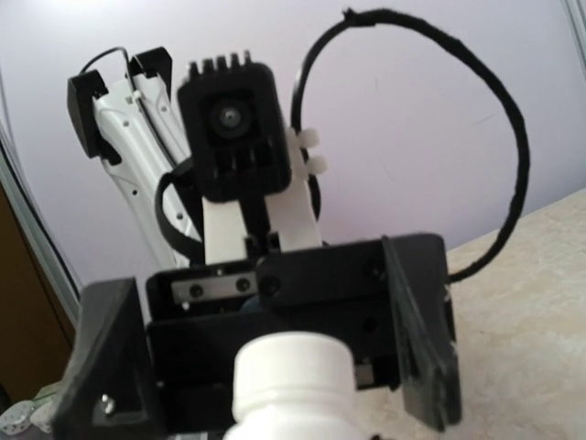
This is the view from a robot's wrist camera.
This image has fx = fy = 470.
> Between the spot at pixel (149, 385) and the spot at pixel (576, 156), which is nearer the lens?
The spot at pixel (149, 385), I think.
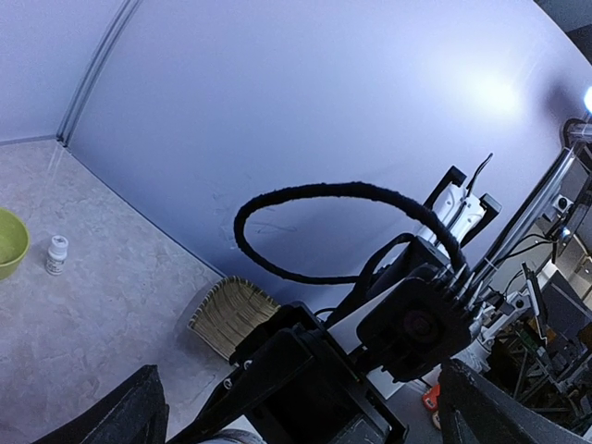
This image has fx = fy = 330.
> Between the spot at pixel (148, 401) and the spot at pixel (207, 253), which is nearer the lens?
The spot at pixel (148, 401), I think.
